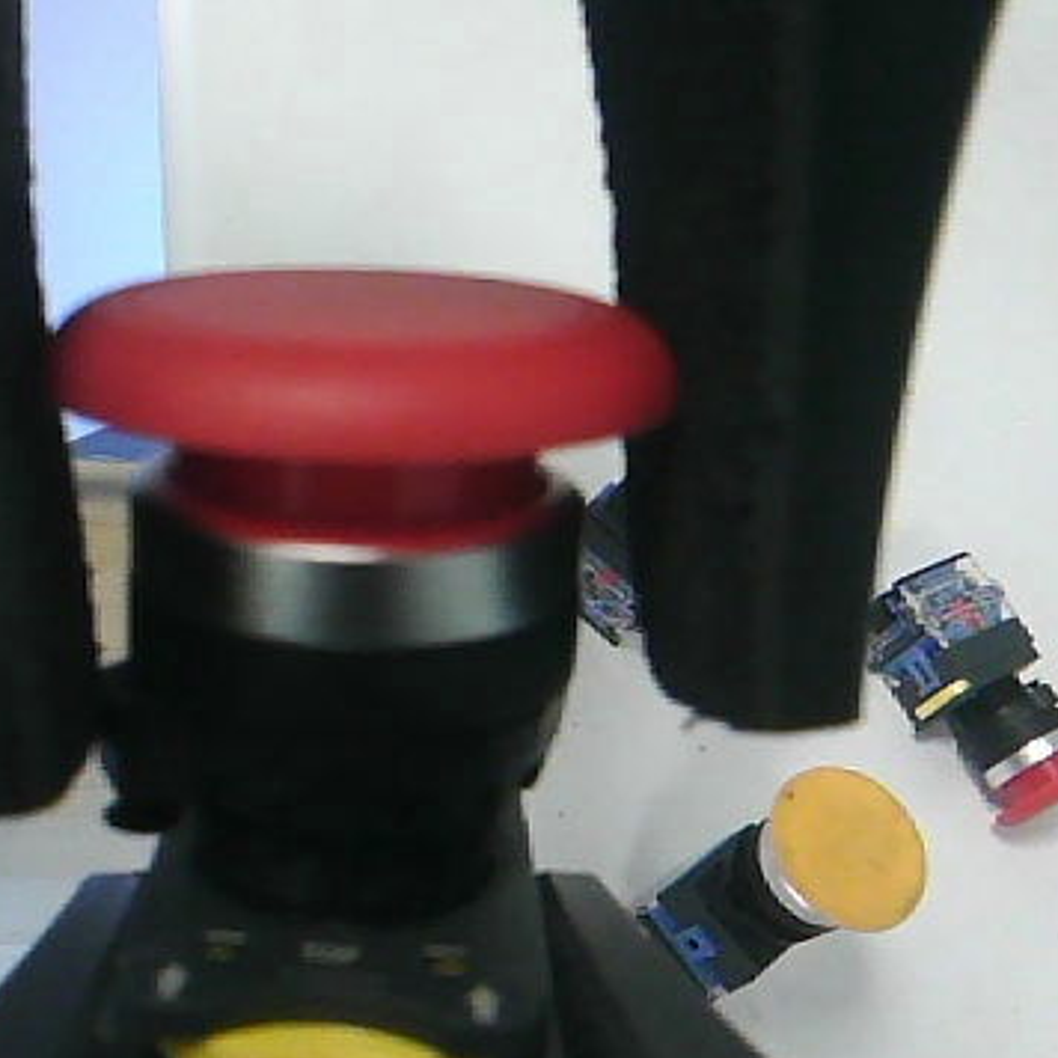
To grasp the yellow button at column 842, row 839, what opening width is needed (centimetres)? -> 3.8
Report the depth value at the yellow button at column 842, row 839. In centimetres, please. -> 34.3
